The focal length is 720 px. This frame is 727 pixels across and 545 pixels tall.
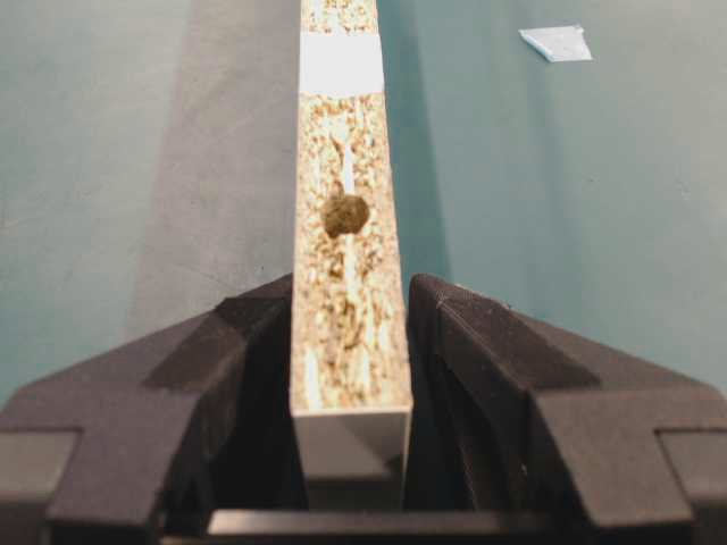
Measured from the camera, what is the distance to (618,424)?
80 mm

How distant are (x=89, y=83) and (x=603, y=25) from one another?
7.16 inches

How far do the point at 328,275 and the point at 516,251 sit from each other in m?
0.074

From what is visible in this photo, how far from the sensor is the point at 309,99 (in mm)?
168

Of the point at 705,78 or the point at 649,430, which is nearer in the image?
the point at 649,430

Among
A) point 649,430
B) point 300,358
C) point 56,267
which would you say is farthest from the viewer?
point 56,267

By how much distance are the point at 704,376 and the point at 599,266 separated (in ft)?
0.126

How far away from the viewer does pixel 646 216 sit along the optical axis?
0.671ft

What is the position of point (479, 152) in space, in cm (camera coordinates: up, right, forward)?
(3.6, 4.0, 22.1)

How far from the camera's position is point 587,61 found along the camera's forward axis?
246 mm

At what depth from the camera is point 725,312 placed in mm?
185

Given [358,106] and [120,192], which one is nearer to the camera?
[358,106]

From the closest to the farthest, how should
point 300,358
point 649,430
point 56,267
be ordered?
point 649,430 < point 300,358 < point 56,267

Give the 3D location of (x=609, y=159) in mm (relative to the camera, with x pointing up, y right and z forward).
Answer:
(33, 78, 218)

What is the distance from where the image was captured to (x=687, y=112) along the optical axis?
0.230m

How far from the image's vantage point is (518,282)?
7.55 inches

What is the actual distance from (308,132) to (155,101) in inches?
3.81

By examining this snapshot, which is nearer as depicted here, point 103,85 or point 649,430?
point 649,430

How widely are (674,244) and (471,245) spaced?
5.5cm

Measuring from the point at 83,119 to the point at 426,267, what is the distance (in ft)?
0.408

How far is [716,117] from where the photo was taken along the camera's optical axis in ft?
0.749

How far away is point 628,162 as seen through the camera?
217mm

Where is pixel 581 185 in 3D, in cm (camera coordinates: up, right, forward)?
(2.4, 6.8, 21.2)
